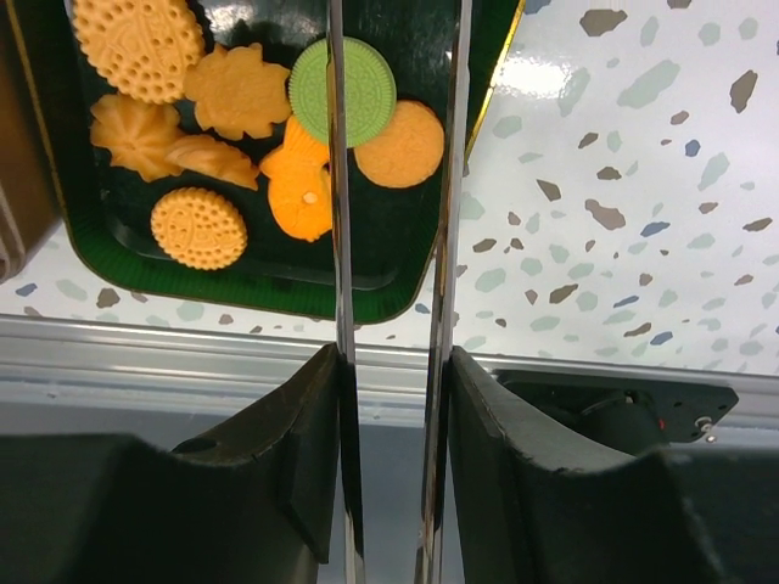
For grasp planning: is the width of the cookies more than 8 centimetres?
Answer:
no
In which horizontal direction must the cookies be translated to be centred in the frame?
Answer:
right
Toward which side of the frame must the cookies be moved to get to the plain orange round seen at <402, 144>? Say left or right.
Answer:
right
